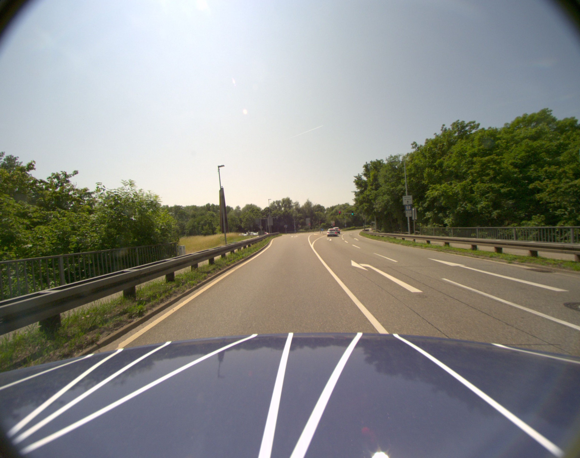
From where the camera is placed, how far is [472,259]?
930 cm

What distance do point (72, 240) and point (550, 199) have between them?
21600 millimetres

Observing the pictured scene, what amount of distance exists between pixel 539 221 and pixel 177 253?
71.7ft

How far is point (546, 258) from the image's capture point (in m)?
8.16

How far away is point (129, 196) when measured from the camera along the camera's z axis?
8019 millimetres

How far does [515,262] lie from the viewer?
301 inches

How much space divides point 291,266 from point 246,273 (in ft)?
7.16

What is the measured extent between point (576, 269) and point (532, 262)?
111cm

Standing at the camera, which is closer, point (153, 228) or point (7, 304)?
point (7, 304)

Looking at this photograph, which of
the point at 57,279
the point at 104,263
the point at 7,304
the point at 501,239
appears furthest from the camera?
the point at 501,239

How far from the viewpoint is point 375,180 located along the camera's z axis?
1284 inches

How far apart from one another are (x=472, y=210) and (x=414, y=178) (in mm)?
9160

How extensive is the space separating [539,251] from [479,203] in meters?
8.72

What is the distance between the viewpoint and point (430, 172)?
1901 centimetres

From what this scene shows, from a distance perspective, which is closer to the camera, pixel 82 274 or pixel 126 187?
pixel 82 274

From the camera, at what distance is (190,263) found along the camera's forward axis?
19.4 ft

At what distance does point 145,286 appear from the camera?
422 cm

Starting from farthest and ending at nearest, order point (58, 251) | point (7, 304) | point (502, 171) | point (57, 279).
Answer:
1. point (502, 171)
2. point (58, 251)
3. point (57, 279)
4. point (7, 304)

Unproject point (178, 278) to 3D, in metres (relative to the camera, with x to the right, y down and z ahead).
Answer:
(-3.55, 1.48, 6.39)

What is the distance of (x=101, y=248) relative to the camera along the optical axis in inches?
312

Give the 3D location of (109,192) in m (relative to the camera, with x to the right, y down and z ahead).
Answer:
(-7.43, -1.58, 8.32)

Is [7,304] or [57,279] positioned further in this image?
[57,279]

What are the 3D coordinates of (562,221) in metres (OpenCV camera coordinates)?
(16.34, -0.60, 12.26)
